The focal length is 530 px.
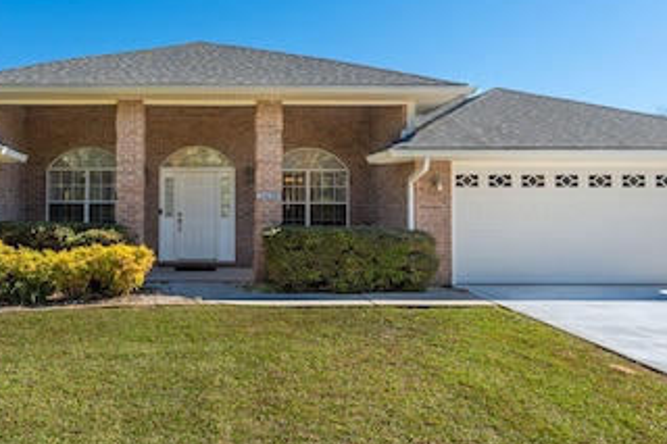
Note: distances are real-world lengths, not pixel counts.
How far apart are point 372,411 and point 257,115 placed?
783cm

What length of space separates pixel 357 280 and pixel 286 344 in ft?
12.7

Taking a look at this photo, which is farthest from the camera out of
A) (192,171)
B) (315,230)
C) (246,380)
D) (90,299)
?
(192,171)

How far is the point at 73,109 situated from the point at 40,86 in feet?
8.97

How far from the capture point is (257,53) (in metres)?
13.7

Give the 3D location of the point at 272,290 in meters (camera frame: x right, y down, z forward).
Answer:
(-1.21, 1.26, 9.83)

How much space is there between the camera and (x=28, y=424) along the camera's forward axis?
3548 millimetres

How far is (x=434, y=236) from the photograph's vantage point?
1136cm

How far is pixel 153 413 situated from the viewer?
3.98 metres

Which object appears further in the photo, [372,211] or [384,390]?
[372,211]

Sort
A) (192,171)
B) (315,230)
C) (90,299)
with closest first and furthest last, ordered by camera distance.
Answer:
(90,299), (315,230), (192,171)

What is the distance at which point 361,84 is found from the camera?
11.2 meters

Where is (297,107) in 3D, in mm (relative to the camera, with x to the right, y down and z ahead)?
(-1005, -2838, 13208)

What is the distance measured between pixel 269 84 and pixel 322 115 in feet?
11.0

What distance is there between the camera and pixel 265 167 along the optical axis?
11.1 m

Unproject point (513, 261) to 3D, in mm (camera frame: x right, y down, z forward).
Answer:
(3404, 783, 11933)

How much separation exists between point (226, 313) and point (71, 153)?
7.51 m

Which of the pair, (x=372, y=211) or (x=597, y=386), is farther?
(x=372, y=211)

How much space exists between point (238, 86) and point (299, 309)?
4.79m

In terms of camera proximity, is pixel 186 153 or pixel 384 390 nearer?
pixel 384 390

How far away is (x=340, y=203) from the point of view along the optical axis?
1409cm

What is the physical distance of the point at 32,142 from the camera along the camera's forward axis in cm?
1207

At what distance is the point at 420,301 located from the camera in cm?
932
